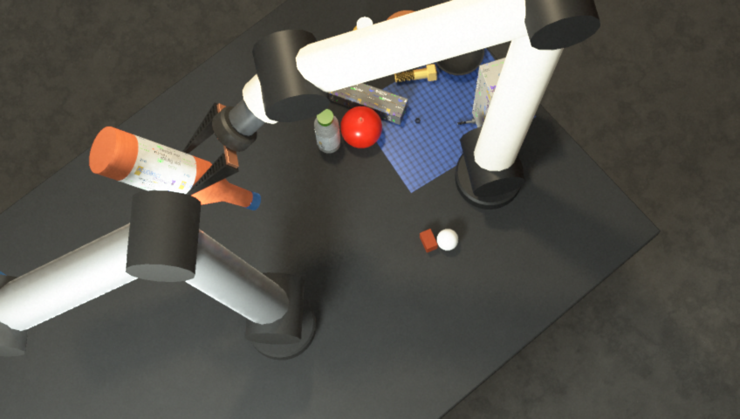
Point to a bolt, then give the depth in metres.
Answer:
[418, 74], 2.370 metres

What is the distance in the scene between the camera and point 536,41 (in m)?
1.632

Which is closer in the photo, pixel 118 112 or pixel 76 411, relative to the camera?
pixel 76 411

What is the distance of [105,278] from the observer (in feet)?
5.614

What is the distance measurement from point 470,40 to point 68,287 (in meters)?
0.667

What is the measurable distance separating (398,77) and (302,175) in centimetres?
27.0

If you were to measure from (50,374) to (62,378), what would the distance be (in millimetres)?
25

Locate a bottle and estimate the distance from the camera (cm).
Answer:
[327, 132], 225.4 cm

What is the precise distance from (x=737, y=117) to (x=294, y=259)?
5.226 feet

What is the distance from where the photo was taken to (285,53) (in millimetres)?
1780

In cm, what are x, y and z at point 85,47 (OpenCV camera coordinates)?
(-80.6, -45.8, 343.5)

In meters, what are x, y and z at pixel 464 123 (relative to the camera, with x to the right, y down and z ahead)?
(0.184, -0.167, 2.356)

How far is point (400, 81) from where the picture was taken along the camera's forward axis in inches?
94.20

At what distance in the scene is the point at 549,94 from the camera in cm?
336.4

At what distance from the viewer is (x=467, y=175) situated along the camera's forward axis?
229.4 cm

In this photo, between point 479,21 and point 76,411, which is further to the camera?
point 76,411

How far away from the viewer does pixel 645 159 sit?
3.301 m

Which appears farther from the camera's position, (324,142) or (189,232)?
(324,142)

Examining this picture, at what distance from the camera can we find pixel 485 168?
7.165 ft
